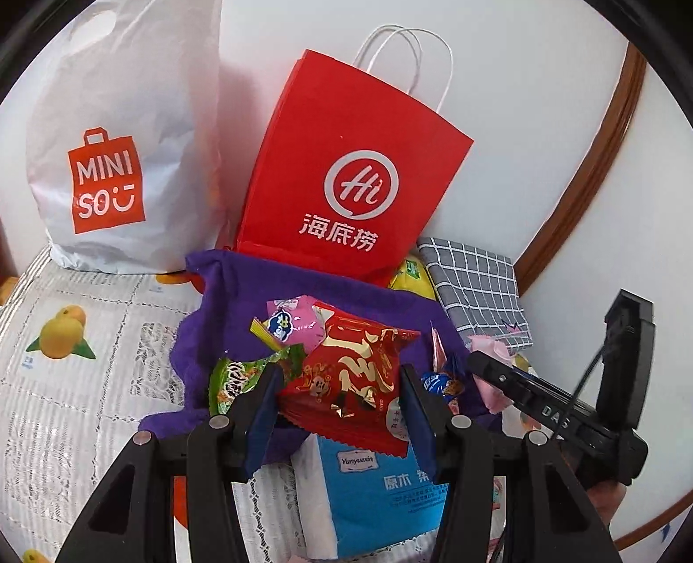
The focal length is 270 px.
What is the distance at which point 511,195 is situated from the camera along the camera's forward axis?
49.2 centimetres

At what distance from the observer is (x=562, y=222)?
1.752ft

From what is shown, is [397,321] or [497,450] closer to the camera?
[497,450]

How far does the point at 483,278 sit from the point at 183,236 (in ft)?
1.757

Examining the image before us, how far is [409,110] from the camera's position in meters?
0.240

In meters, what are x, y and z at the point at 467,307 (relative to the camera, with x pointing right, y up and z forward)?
(0.209, -0.042, 0.434)

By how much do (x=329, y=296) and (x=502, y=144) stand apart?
0.424 meters

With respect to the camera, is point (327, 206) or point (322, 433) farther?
point (327, 206)

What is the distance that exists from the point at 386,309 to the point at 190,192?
11.37 inches

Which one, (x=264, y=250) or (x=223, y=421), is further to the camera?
(x=264, y=250)

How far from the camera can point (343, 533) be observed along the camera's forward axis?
0.100m

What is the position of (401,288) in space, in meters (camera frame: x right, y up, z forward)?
(0.084, -0.010, 0.409)

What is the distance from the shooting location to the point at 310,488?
13.5 cm

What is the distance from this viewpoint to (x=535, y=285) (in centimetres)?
62.6

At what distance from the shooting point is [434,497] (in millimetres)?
133

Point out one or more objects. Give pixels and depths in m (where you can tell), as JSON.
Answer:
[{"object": "crumpled purple fleece cloth", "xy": [237, 285], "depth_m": 0.290}, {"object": "orange logo", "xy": [120, 142]}]

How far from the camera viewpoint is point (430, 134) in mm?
264

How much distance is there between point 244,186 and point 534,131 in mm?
551
